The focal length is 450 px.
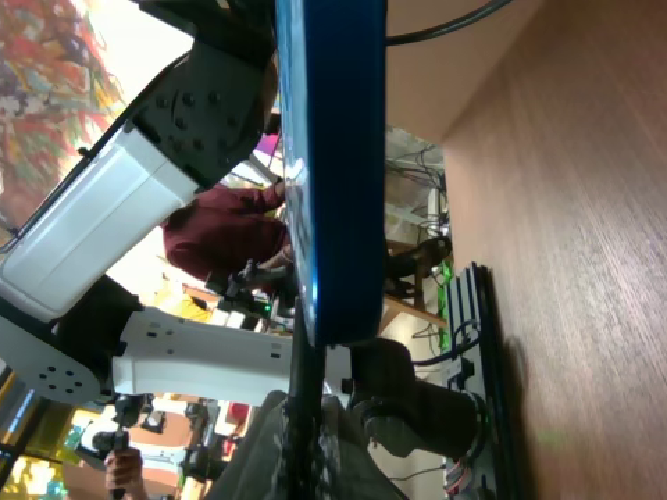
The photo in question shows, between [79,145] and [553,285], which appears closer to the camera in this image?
[553,285]

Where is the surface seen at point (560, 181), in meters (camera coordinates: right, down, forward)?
(0.243, -0.074, 0.494)

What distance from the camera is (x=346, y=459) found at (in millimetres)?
66

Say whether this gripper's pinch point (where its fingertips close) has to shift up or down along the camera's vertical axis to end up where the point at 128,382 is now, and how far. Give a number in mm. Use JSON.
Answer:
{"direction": "down", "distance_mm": 72}

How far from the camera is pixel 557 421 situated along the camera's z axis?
15.40 inches

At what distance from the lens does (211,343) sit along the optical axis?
368mm

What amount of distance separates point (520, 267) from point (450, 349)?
119 mm

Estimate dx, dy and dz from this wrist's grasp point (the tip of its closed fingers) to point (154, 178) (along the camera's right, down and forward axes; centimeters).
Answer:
(-10.0, -7.7, 16.6)

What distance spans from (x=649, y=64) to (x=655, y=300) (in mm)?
236

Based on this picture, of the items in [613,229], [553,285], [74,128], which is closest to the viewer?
[613,229]

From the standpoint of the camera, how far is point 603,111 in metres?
0.470

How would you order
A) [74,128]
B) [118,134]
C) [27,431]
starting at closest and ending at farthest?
1. [118,134]
2. [74,128]
3. [27,431]

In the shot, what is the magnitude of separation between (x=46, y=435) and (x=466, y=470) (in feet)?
13.980

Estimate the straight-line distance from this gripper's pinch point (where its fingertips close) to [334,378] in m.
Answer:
0.283

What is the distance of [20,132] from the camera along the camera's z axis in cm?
255.6

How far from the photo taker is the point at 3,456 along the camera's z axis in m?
3.397

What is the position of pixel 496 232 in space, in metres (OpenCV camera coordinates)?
(0.204, -0.022, 0.576)

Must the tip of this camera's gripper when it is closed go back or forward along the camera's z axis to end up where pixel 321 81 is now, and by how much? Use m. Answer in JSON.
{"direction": "back", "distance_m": 0.055}

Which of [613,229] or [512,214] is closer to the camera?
[613,229]

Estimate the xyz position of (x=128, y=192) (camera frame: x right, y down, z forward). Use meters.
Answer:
(-0.124, -0.035, 0.266)

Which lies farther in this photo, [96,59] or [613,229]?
[96,59]

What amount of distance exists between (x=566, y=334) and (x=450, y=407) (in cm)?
12.3

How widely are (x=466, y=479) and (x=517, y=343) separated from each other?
0.142 m

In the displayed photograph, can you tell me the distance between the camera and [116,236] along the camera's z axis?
0.935 ft

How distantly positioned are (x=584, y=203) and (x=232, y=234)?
142.8 cm

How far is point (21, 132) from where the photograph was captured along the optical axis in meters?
2.556

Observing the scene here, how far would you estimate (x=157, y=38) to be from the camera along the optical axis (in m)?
2.160
